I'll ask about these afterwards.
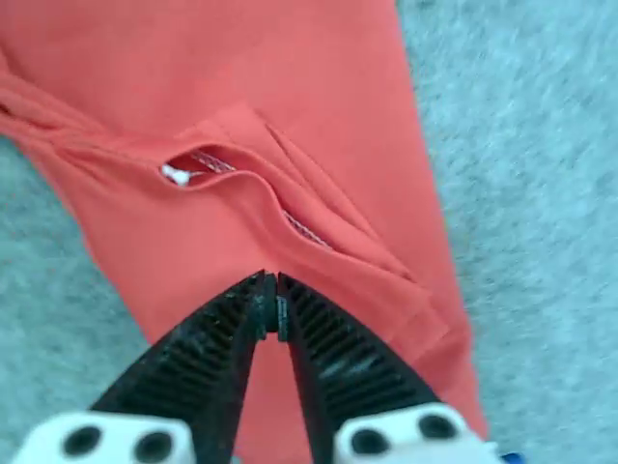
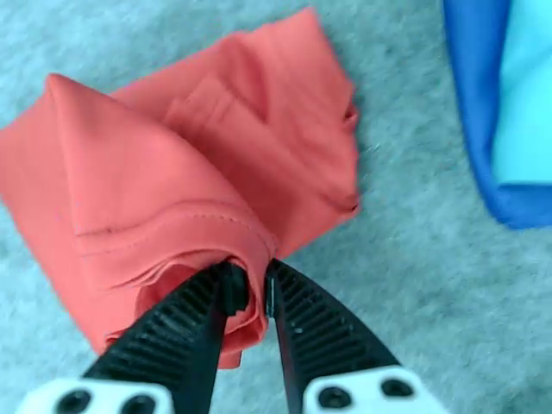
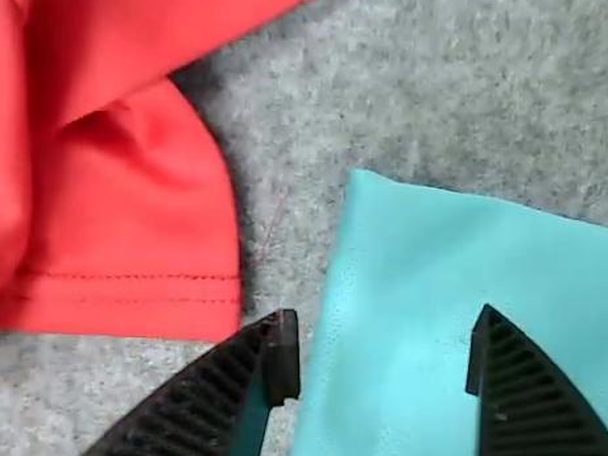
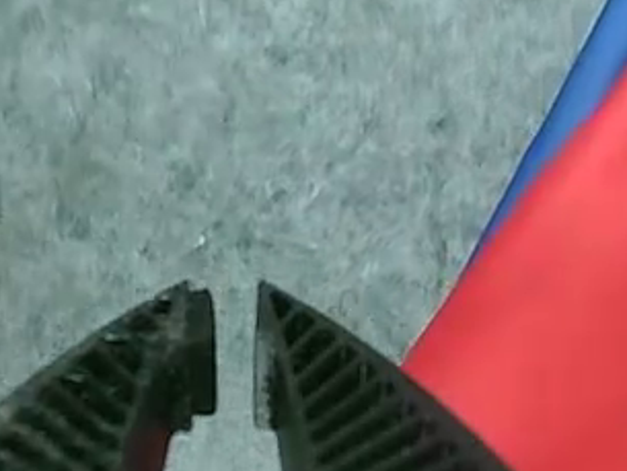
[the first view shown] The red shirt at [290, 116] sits 14.4 centimetres from the camera.
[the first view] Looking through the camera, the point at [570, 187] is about 17.2 centimetres away.
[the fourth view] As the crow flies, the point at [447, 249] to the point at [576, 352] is 4.2 centimetres.
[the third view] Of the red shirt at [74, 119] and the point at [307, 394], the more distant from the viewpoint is the point at [307, 394].
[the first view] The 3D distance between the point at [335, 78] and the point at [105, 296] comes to 11.7 centimetres.
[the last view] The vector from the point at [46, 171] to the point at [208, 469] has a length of 9.2 centimetres.
